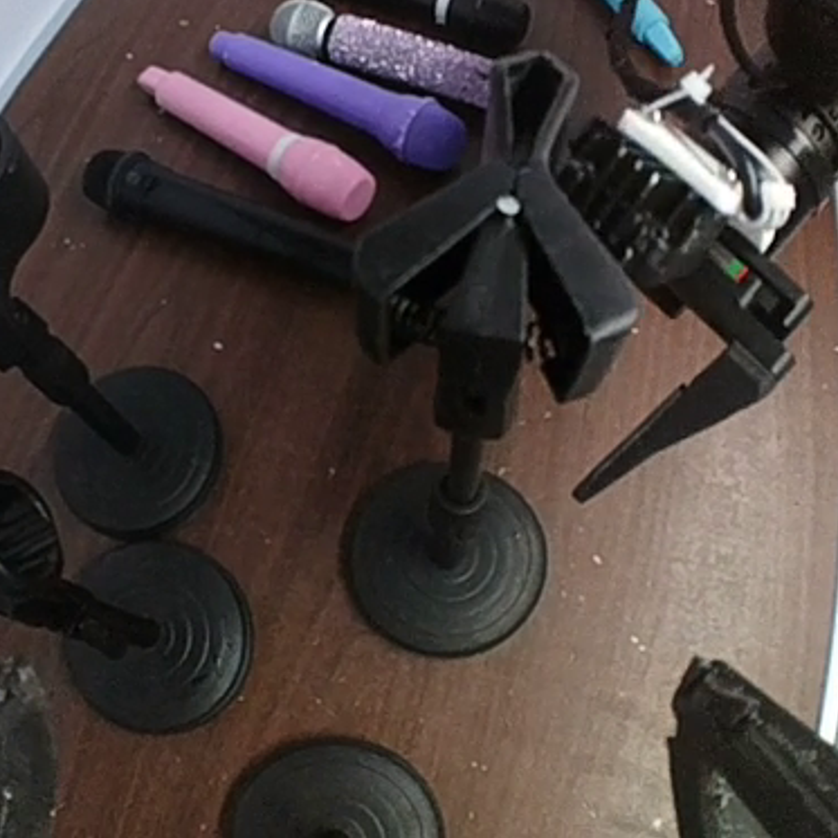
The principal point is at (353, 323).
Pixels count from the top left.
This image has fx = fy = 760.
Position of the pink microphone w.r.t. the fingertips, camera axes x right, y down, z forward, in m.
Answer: (-0.029, -0.158, 0.404)
